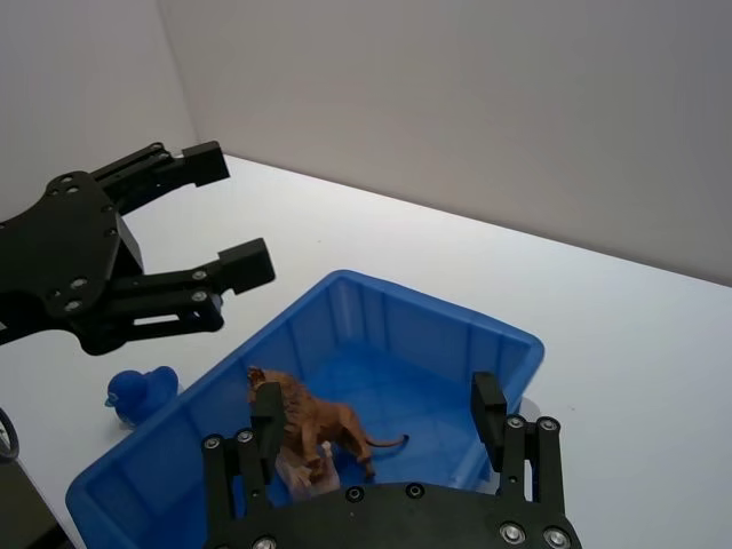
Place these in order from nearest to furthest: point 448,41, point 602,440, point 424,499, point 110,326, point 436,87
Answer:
1. point 424,499
2. point 110,326
3. point 602,440
4. point 448,41
5. point 436,87

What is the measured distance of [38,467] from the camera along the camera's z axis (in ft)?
1.12

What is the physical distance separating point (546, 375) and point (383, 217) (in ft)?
0.98

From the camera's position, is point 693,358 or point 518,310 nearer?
point 693,358

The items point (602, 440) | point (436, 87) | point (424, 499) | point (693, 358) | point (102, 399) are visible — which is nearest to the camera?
point (424, 499)

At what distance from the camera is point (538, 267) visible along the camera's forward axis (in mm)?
472

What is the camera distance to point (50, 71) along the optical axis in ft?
2.11

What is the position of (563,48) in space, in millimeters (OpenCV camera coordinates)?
(183, -208, 411)

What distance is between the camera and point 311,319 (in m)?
0.36

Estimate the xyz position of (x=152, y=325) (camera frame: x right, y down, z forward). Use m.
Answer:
(-0.080, 0.019, 0.171)

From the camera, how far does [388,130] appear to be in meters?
0.58

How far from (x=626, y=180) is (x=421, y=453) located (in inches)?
12.93

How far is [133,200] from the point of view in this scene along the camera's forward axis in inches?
8.47

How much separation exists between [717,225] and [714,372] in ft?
0.47

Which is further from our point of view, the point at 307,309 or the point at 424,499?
the point at 307,309

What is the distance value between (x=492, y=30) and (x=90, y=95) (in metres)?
0.61

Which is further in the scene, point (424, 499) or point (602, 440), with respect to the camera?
point (602, 440)

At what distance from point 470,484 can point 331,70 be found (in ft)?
1.71

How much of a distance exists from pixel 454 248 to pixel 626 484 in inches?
11.33

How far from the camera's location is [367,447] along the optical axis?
0.951ft

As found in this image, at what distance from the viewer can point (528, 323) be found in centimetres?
41.0

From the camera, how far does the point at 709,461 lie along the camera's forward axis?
29.3cm

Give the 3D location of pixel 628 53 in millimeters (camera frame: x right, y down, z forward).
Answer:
(226, -190, 382)
